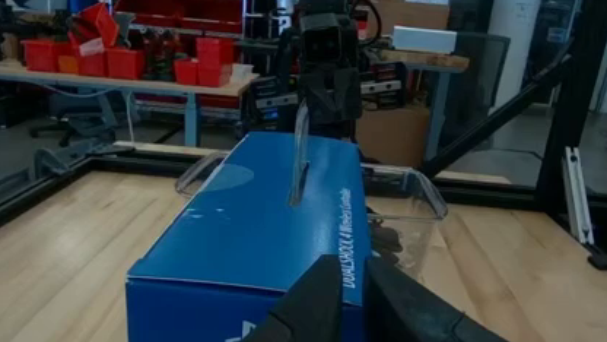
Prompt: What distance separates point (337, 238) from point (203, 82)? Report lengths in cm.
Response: Roughly 216.3 cm

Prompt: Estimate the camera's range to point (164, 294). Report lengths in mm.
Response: Roughly 123 mm

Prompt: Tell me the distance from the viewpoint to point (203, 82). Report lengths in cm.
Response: Roughly 222.7 cm

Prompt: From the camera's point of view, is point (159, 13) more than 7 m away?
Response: No

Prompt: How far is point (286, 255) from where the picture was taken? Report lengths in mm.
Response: Roughly 144 mm

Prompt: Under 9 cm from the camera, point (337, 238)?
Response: No

